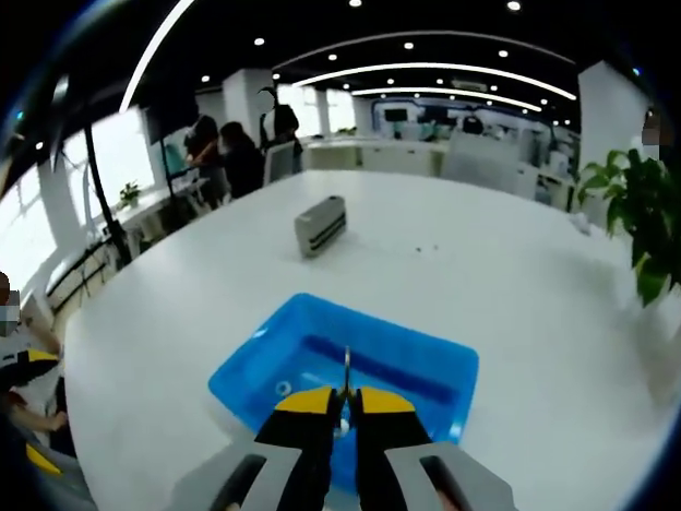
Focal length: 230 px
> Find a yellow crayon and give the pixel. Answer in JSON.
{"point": null}
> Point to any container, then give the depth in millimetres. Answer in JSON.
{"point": [406, 361], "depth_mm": 173}
